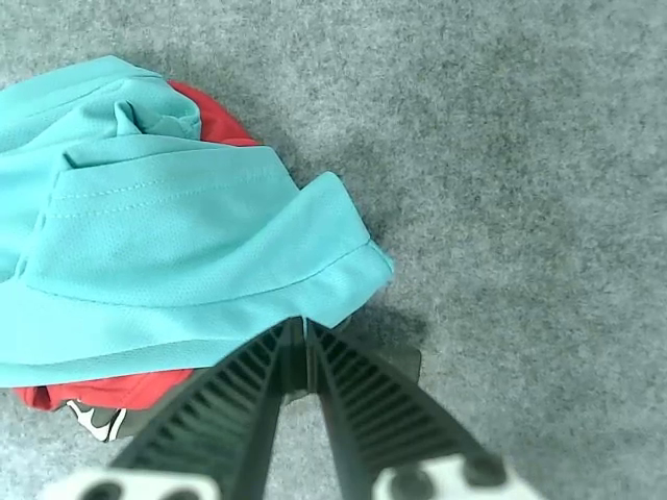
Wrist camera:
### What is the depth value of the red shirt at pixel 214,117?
23.1 cm.

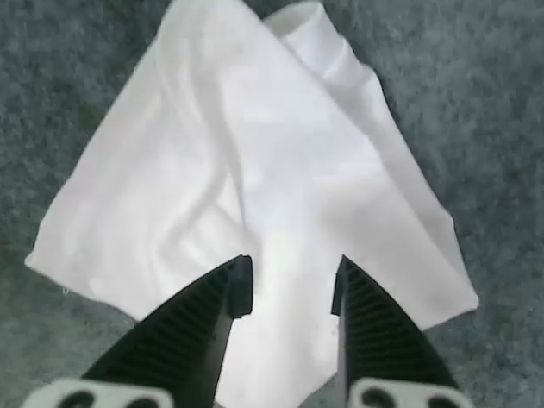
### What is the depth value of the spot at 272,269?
20.2 cm.

